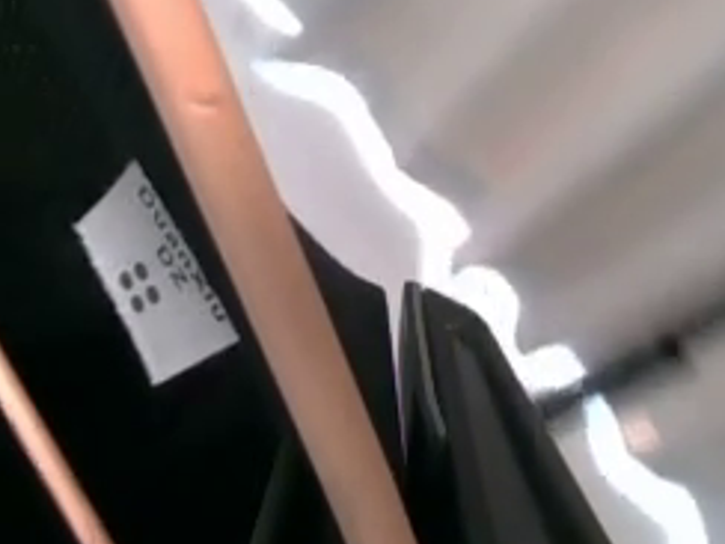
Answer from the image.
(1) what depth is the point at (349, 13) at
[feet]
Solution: Roughly 4.5 ft.
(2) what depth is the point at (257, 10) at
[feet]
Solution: Roughly 4.8 ft.
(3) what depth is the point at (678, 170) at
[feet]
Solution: Roughly 3.9 ft.
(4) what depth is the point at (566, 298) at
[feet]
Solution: Roughly 4.5 ft.
